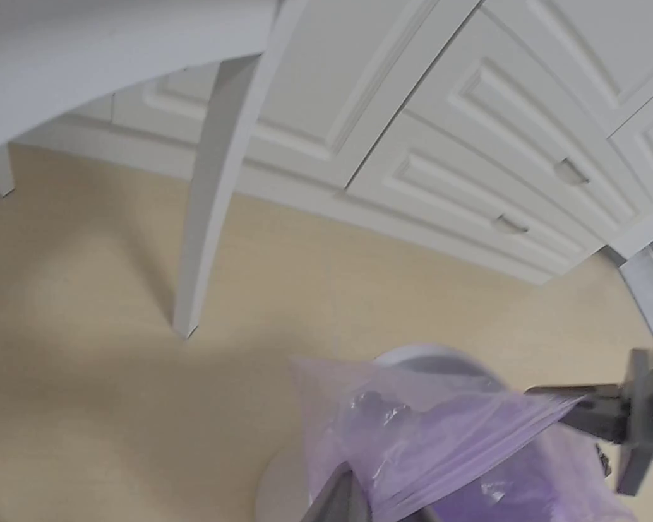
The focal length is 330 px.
Which one is farther, camera-wise: the spot at pixel 135,290 or the spot at pixel 160,231?
Answer: The spot at pixel 160,231.
How far into the scene is the spot at pixel 319,17, counting from the camera?
Answer: 14.4 inches.
Give an estimate of the distance between the spot at pixel 421,24 and the spot at pixel 160,231.
Answer: 18.4 inches.
Estimate the camera's range to the spot at pixel 581,165.
Answer: 21.6 inches.
